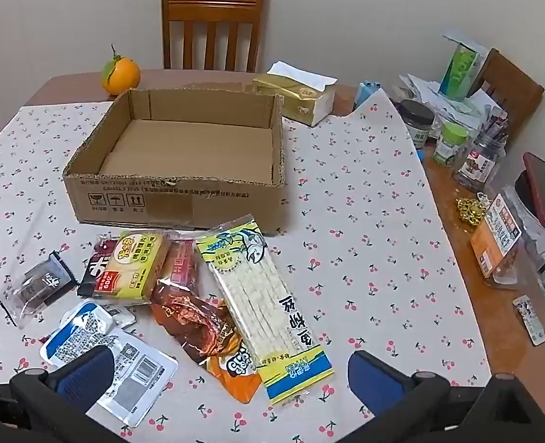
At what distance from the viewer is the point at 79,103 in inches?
24.86

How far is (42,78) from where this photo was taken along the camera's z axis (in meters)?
1.324

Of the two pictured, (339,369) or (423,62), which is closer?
(339,369)

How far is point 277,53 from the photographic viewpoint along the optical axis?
4.494ft

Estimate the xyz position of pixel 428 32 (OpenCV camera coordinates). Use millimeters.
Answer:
(663, -803, 1276)

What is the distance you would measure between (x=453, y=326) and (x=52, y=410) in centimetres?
42.7

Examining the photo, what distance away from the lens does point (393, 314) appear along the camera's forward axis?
38.5 centimetres

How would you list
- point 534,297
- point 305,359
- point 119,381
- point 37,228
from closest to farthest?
1. point 119,381
2. point 305,359
3. point 37,228
4. point 534,297

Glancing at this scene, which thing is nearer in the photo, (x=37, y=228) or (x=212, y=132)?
(x=37, y=228)

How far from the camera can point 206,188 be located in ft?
1.253

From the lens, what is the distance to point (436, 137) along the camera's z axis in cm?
69.6

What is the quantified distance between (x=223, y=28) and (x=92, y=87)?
74.3 cm

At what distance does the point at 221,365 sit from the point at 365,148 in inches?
18.05

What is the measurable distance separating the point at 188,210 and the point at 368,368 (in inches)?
12.68

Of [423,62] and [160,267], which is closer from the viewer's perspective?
[160,267]

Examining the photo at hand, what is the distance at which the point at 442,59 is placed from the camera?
1358 mm

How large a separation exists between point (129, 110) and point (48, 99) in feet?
0.876

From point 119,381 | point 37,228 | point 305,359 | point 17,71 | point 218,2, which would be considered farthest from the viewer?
point 17,71

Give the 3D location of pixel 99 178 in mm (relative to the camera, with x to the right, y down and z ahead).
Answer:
(-186, -51, 364)

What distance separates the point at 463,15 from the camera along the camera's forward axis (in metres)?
1.197

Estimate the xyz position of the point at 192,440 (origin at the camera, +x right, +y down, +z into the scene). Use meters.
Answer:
(-0.065, 0.183, 0.260)

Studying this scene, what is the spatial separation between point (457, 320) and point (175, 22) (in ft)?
4.344

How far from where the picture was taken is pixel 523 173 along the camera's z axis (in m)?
0.392
